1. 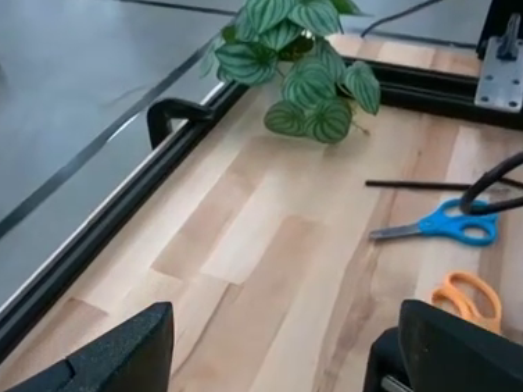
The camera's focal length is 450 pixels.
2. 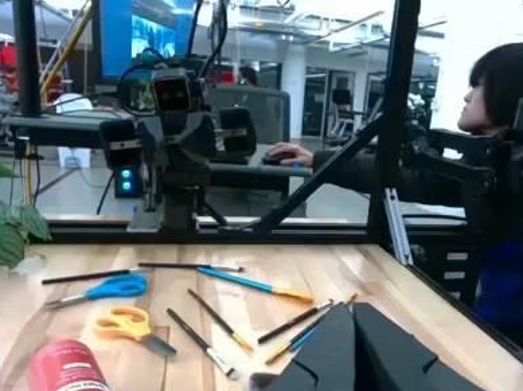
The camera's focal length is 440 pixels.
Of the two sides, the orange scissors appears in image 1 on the right.
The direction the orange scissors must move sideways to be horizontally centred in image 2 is right.
